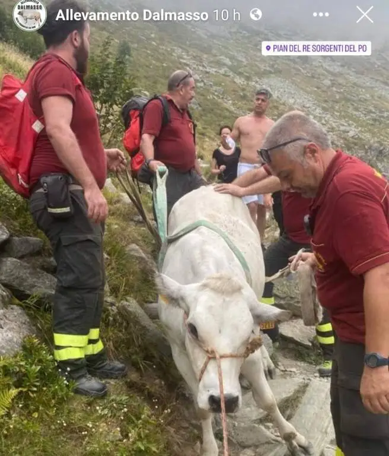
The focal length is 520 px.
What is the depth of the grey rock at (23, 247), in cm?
507.0
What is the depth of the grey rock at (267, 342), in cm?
618.8
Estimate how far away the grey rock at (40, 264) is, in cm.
520.3
